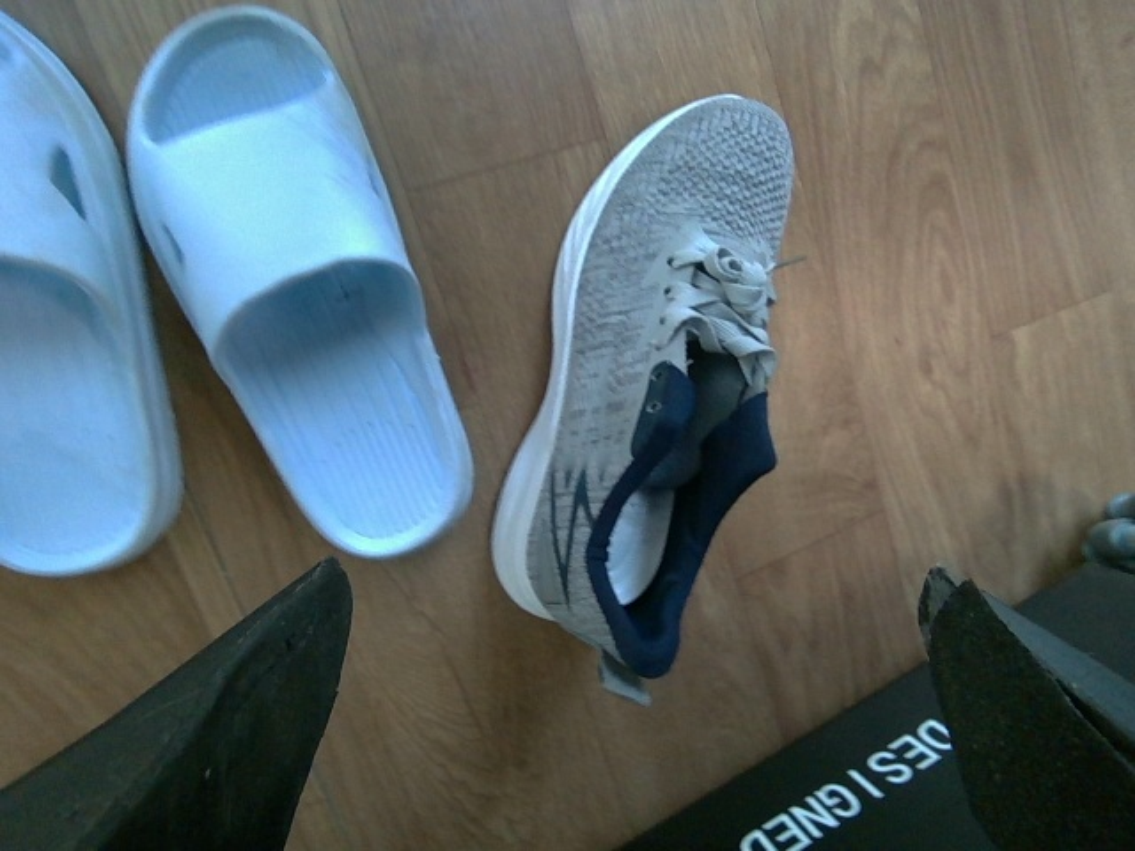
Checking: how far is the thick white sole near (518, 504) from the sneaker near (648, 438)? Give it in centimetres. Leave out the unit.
8.9
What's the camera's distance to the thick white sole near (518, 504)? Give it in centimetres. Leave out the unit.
32.7
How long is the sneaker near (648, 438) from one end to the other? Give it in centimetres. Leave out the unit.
24.7
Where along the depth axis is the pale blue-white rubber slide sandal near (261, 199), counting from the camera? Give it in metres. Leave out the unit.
0.263
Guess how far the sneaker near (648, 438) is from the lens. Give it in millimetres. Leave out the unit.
261
